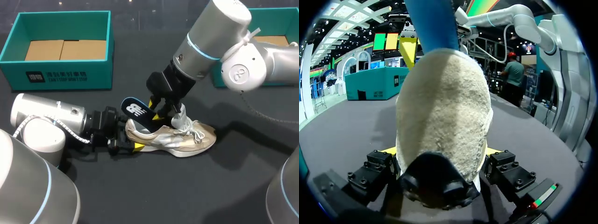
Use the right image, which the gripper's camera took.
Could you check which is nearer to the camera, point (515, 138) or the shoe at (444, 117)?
shoe at (444, 117)
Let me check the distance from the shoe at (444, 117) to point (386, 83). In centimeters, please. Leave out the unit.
38.9
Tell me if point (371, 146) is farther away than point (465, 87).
yes
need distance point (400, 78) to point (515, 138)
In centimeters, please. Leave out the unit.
55.0
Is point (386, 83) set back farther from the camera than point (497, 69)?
no
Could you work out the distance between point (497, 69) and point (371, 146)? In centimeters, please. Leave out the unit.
287.7
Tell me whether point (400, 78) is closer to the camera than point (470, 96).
no
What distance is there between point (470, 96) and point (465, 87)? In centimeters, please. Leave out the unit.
0.6
